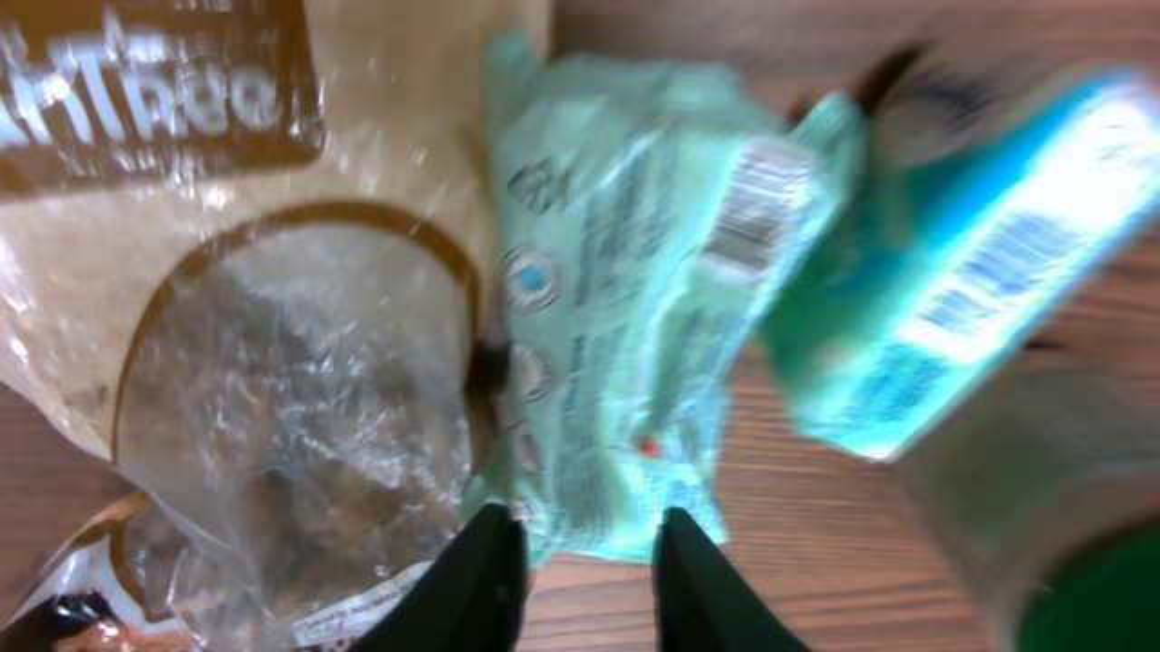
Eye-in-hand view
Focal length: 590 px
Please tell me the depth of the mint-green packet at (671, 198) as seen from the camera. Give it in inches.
Around 4.1 in
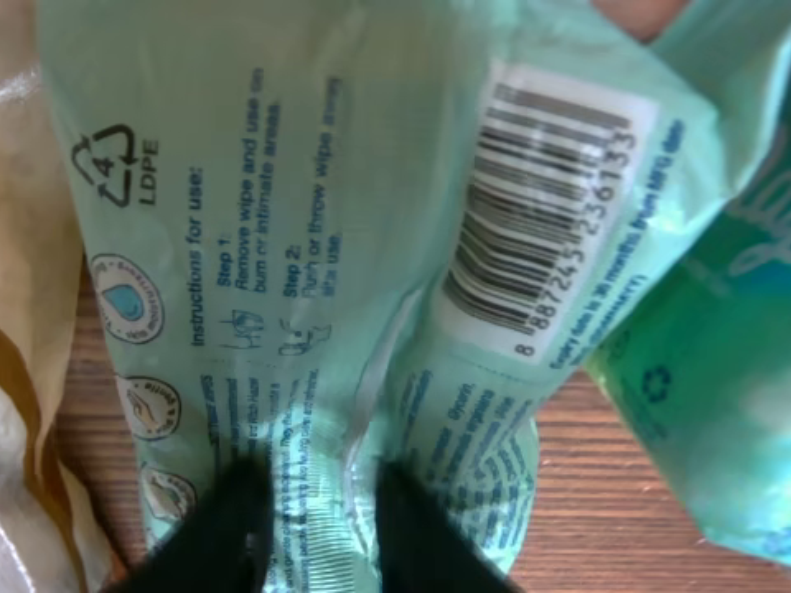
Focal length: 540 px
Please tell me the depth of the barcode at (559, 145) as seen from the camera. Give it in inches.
Around 2.3 in
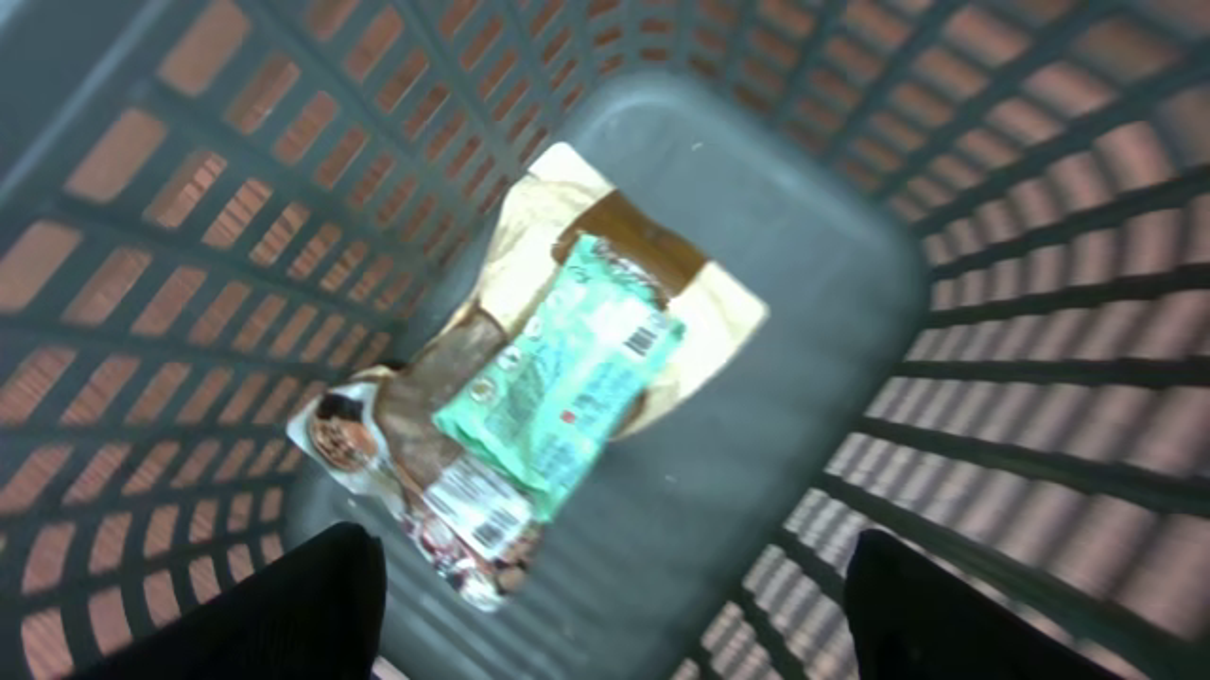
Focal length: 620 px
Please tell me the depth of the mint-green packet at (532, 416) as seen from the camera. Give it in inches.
Around 11.6 in
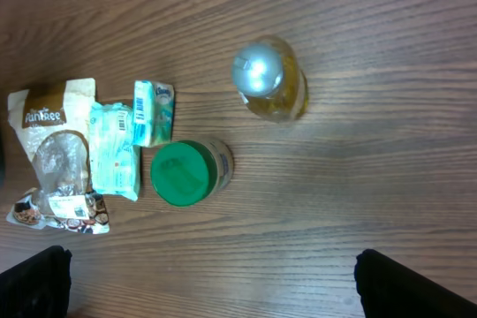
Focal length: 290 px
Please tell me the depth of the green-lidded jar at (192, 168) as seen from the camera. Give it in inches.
Around 11.0 in
